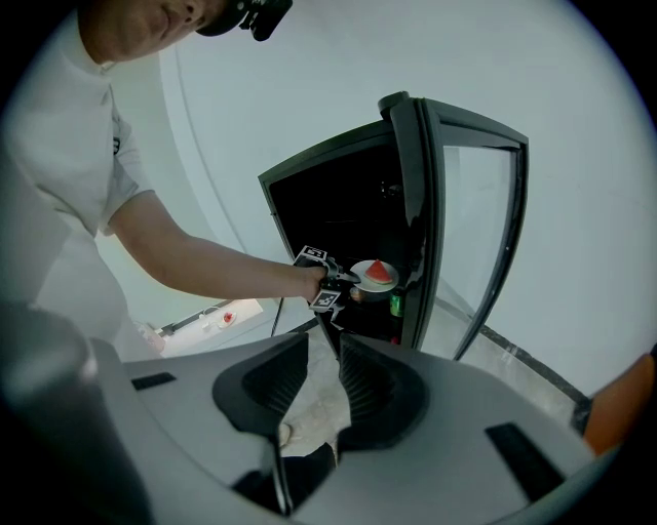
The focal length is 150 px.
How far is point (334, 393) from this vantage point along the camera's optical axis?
2.363ft

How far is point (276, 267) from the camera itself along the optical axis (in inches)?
11.37

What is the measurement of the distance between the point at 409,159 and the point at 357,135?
10.3 cm

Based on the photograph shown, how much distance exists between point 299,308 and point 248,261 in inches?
33.86

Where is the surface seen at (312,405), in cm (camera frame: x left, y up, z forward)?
(8.9, -80.9, 68.1)

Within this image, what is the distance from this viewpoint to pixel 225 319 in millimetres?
932

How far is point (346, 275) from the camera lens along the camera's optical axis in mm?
413

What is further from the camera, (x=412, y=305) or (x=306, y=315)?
(x=306, y=315)

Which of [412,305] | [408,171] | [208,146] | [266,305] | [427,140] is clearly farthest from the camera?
[266,305]

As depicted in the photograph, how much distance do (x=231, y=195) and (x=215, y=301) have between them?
0.85 meters

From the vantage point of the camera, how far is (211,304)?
3.344 ft

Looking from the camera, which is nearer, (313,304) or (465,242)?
(313,304)

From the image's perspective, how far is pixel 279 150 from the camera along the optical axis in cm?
64.2

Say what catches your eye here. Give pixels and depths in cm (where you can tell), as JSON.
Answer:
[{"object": "plate", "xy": [364, 282], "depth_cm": 45.3}, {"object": "watermelon", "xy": [380, 270]}, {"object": "green can", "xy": [395, 305], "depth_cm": 53.2}, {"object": "fridge", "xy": [339, 205]}]

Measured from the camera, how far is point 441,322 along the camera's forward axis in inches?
27.04

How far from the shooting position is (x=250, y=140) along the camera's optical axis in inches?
22.42

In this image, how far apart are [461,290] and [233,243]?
3.653ft

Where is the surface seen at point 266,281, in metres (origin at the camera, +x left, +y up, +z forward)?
(0.113, -0.037, 0.271)
